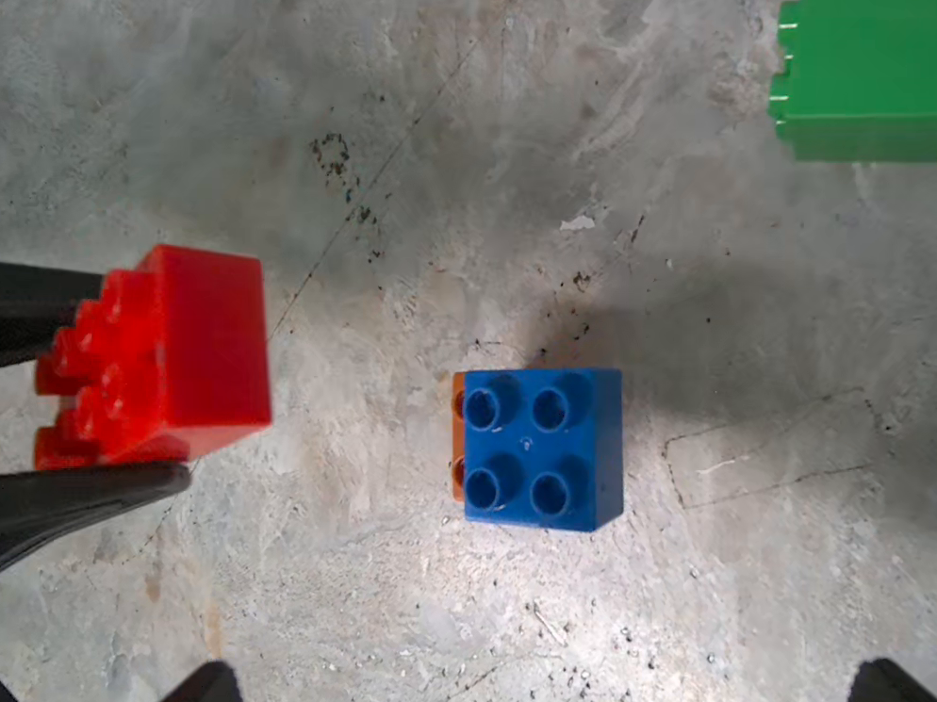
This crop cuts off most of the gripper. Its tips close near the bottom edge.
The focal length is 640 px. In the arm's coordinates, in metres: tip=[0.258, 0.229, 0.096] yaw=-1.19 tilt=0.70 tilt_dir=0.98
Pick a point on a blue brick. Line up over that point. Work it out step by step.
Blue brick: pixel (542, 418)
Spot straight below the gripper: (678, 561)
Offset right in the image ≈ -0.016 m
Offset up in the image ≈ 0.039 m
Image right, in the arm's axes = (cos(yaw), sin(yaw)) = (cos(-1.19), sin(-1.19)) = (0.372, -0.928)
Image up, in the arm's axes = (-sin(yaw), cos(yaw)) = (0.928, 0.372)
Move = offset right × image right + offset up × image up = -0.016 × (0.372, -0.928) + 0.039 × (0.928, 0.372) = (0.030, 0.029) m
Target = tip + move = (0.258, 0.229) + (0.030, 0.029) = (0.288, 0.258) m
Distance to move = √(0.030² + 0.029²) = 0.042 m
Lined up before moving (within 0.02 m)? 0.042 ≥ 0.02, so no
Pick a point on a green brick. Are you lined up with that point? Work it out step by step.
Green brick: pixel (887, 38)
Spot straight below the gripper: (678, 561)
Offset right in the image ≈ 0.054 m
Offset up in the image ≈ 0.115 m
Image right, in the arm's axes = (cos(yaw), sin(yaw)) = (cos(-1.19), sin(-1.19)) = (0.372, -0.928)
Image up, in the arm's axes = (-sin(yaw), cos(yaw)) = (0.928, 0.372)
Move = offset right × image right + offset up × image up = 0.054 × (0.372, -0.928) + 0.115 × (0.928, 0.372) = (0.127, -0.007) m
Target = tip + move = (0.258, 0.229) + (0.127, -0.007) = (0.385, 0.222) m
Distance to move = √(0.127² + (-0.007)²) = 0.127 m
Lined up (within 0.02 m)? 0.127 ≥ 0.02, so no
